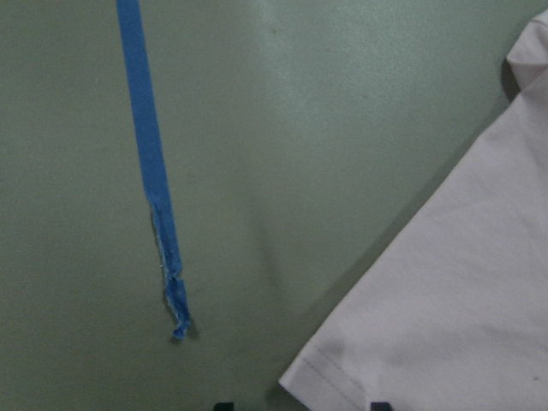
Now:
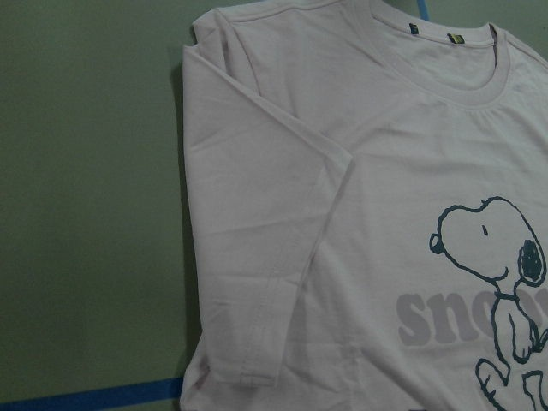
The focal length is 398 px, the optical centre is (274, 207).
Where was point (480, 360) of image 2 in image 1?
out of view
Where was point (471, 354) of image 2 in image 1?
out of view
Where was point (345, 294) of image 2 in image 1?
out of view
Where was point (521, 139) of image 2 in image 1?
out of view
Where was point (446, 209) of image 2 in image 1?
out of view
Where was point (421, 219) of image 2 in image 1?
out of view
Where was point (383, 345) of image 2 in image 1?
out of view
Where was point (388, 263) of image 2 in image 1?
out of view
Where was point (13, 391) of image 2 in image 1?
out of view
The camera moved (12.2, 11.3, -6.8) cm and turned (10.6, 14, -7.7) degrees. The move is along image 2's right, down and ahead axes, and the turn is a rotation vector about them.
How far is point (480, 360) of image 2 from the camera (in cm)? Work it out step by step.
Same point in image 1: out of view, so can't triangulate
Estimated depth: about 28.8 cm
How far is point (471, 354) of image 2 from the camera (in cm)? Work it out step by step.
Same point in image 1: out of view, so can't triangulate
Estimated depth: about 28.6 cm
